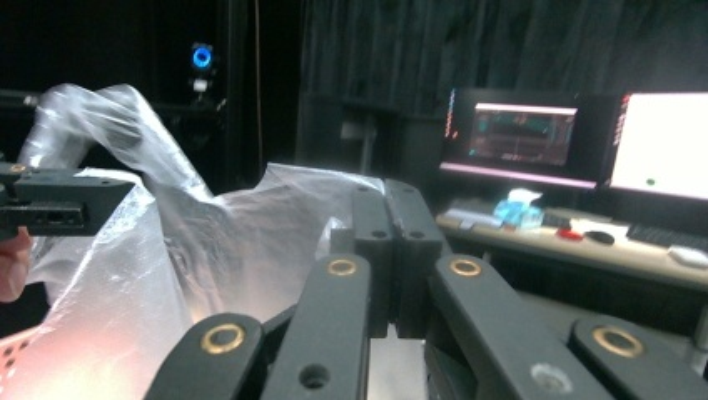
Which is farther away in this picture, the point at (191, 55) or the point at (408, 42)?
the point at (408, 42)
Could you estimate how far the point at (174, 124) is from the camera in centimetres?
140 cm
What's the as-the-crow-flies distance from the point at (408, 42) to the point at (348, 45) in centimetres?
40 cm
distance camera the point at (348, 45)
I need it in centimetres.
227 cm
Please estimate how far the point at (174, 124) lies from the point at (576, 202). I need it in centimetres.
166 cm
